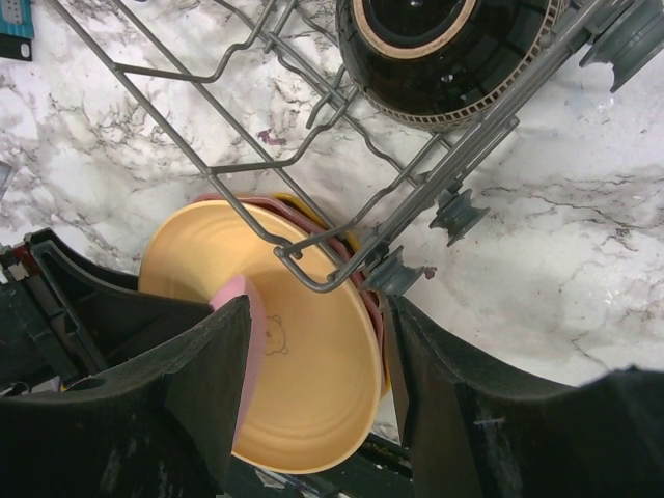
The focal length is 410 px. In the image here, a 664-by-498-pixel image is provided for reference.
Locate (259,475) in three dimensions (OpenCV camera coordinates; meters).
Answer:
(-0.072, 0.213, 0.383)

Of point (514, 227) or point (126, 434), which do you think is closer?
point (126, 434)

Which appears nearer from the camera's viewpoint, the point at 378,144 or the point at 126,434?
the point at 126,434

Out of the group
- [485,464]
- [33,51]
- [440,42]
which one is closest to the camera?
[485,464]

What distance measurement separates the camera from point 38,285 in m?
0.225

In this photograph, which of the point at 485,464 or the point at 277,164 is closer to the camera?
the point at 485,464

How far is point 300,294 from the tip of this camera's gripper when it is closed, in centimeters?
12.9

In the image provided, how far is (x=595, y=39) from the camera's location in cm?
13.4

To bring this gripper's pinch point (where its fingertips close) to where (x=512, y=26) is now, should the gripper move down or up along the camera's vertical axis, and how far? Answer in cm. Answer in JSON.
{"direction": "up", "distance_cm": 10.6}

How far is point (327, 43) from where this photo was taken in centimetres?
25.6

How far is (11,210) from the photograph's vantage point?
494 mm

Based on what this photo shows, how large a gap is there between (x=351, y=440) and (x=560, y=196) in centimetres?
19.2

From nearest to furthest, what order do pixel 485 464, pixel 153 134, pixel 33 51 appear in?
1. pixel 485 464
2. pixel 153 134
3. pixel 33 51

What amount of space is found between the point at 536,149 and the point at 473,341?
0.121 m

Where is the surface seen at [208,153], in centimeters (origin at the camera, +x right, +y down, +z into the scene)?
(-10.2, -7.9, 32.4)

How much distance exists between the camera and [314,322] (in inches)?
10.89

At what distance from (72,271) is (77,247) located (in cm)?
25.2

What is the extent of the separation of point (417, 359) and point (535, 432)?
0.053m

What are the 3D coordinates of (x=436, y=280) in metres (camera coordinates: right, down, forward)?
(0.064, 0.018, 0.260)

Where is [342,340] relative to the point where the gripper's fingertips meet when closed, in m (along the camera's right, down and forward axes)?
(0.011, 0.039, 0.119)

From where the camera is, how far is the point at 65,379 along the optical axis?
23.6 centimetres

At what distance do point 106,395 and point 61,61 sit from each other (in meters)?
0.440

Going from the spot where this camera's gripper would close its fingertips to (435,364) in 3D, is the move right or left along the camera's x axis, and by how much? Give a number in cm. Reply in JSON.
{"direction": "right", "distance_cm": 2.7}

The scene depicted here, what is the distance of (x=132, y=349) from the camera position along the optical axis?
0.855 feet

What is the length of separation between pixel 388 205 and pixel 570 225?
0.342 feet

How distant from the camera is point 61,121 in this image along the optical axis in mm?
405

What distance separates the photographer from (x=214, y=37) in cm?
29.5
